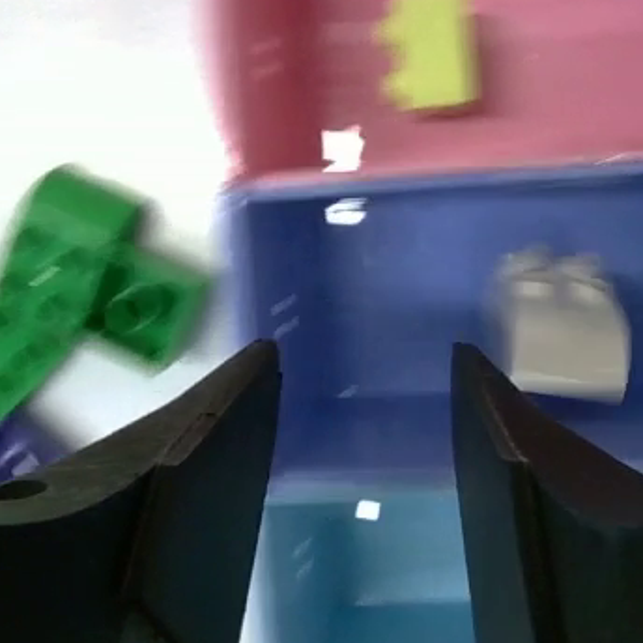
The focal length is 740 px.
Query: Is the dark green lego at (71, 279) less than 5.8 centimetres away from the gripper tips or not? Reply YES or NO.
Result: NO
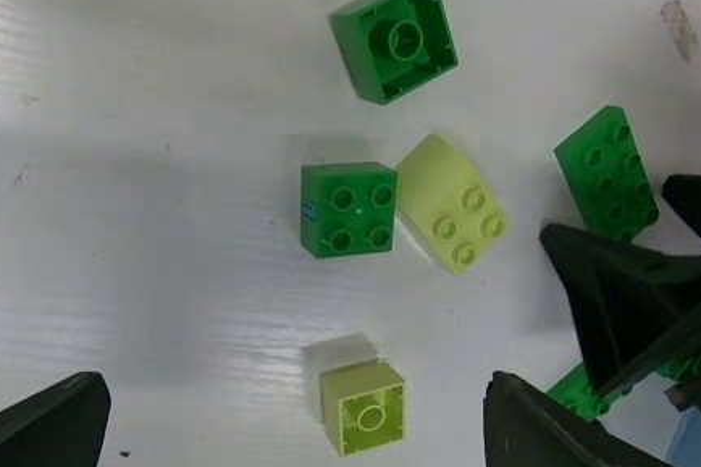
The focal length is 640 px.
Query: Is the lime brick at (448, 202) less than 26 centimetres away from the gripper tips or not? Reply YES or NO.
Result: YES
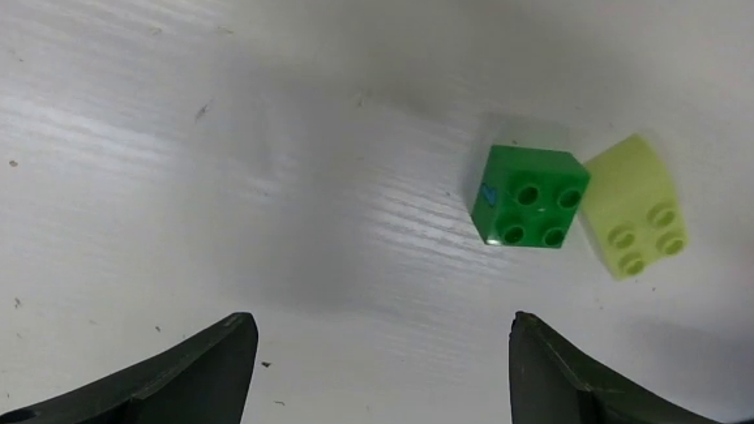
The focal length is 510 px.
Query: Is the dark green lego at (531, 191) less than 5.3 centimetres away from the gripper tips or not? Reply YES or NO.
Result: NO
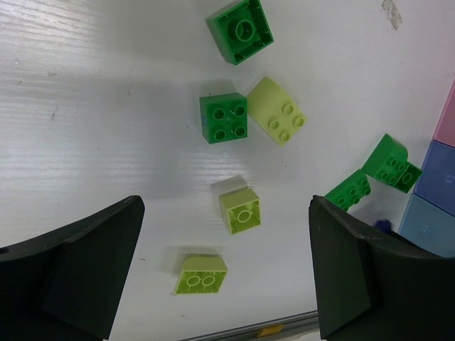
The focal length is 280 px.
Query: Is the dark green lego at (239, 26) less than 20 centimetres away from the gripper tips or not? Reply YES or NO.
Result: YES
